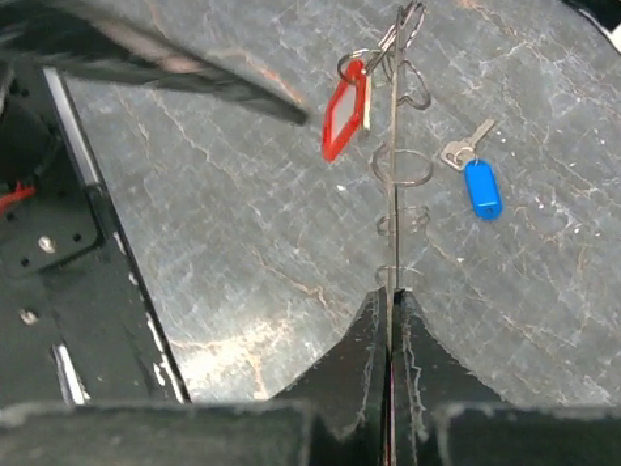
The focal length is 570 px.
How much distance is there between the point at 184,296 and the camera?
42.7cm

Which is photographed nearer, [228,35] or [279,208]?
[279,208]

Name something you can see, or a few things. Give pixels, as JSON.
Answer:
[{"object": "keyring", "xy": [481, 189]}]

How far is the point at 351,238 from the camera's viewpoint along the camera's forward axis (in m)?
0.42

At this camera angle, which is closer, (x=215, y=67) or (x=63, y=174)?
(x=215, y=67)

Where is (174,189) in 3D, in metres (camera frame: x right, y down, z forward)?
(-0.102, -0.034, 0.456)

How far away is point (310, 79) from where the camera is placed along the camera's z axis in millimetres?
470

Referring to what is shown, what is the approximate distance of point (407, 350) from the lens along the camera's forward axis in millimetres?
99

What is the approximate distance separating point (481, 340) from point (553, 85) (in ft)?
0.71

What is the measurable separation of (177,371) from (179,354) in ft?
0.04

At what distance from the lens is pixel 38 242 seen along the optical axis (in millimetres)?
449

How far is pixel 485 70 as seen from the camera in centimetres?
44.7

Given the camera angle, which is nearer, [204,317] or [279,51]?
[204,317]

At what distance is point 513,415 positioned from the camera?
3.1 cm

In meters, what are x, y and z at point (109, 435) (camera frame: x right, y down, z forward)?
(-0.011, 0.011, 0.034)

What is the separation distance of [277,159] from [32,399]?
240 millimetres

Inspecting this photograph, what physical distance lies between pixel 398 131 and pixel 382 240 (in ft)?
0.30

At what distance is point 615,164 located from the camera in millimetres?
404
